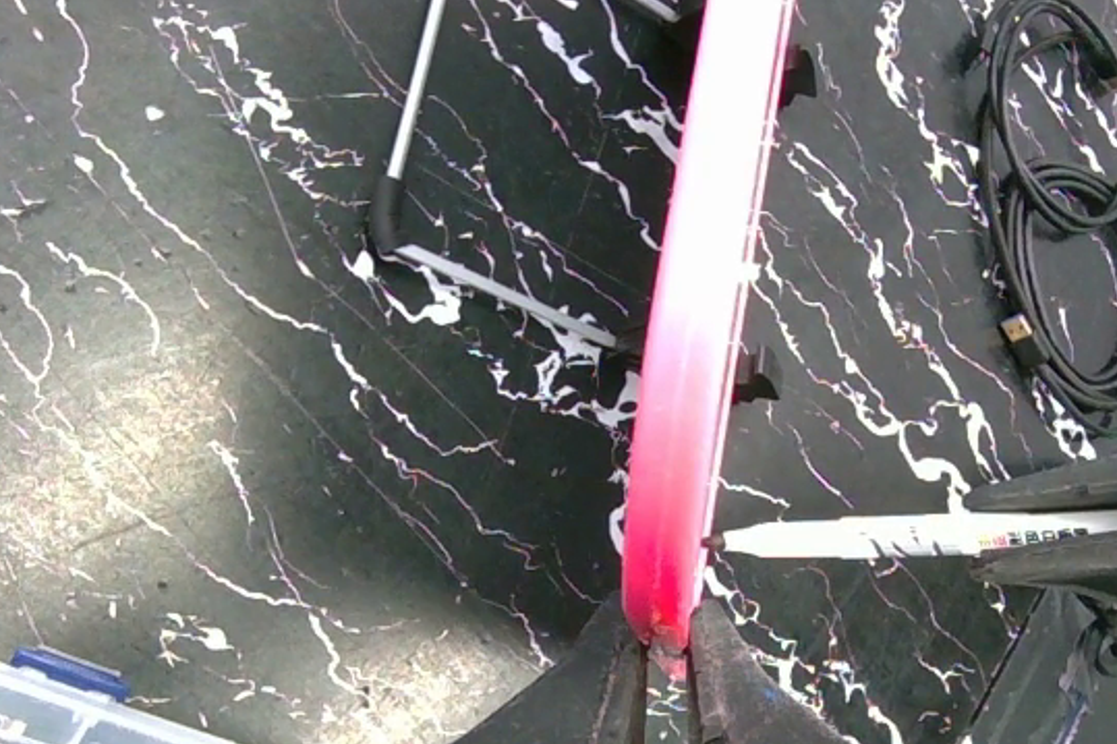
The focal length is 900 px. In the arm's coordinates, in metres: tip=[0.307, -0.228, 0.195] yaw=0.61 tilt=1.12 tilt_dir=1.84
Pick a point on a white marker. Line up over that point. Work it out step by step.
White marker: pixel (904, 535)
Spot straight below the gripper: (369, 616)
Error right in the image ≈ 0.082 m
Error up in the image ≈ 0.018 m
Image right, in the arm's axes = (cos(yaw), sin(yaw)) = (cos(0.61), sin(0.61)) = (0.820, 0.573)
Image up, in the arm's axes = (-sin(yaw), cos(yaw)) = (-0.573, 0.820)
Move = error right × image right + error up × image up = 0.082 × (0.820, 0.573) + 0.018 × (-0.573, 0.820) = (0.057, 0.062) m
Target = tip + move = (0.307, -0.228) + (0.057, 0.062) = (0.364, -0.166) m
Distance to move = √(0.057² + 0.062²) = 0.084 m
Already lined up (within 0.02 m)? 0.084 ≥ 0.02, so no
